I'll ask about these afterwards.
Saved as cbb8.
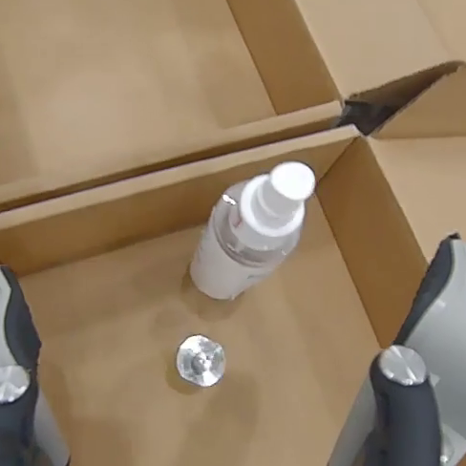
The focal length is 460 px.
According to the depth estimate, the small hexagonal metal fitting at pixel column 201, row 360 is 26.8cm from the camera.
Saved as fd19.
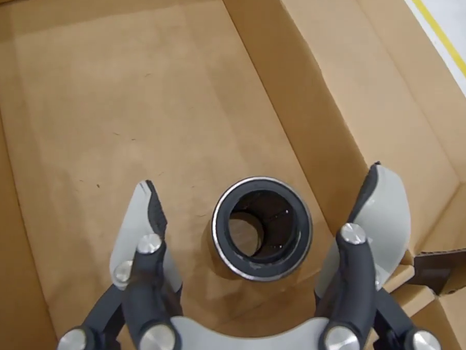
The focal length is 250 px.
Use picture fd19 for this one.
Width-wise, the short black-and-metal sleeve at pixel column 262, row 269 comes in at 5.2cm.
